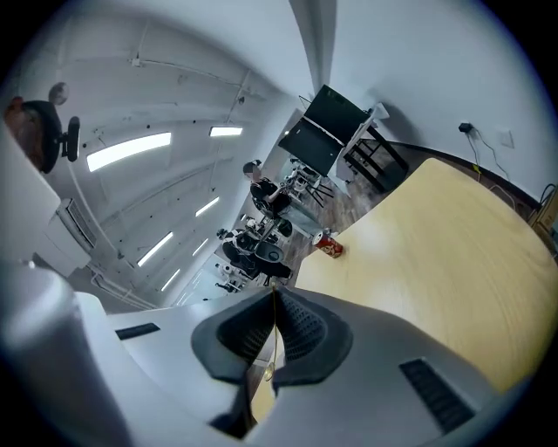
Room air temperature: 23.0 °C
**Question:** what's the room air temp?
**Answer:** 23.0 °C

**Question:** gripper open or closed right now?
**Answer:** The gripper looks closed or nearly closed, with the dark fingertips close together.

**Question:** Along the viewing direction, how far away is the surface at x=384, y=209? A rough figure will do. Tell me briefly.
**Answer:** In this image, the depth of the surface at x=384, y=209 is roughly 0.3 m.

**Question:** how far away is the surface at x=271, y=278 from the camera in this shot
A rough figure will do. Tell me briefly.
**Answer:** The surface at x=271, y=278 sits 2.8 m from the camera.

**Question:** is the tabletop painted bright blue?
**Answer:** No, it's a light yellowish wood color.

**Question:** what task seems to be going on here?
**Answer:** Unclear, maybe reaching for something on the table

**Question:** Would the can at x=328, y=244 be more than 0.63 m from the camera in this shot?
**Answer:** No

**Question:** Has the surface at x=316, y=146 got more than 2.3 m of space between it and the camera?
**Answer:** No

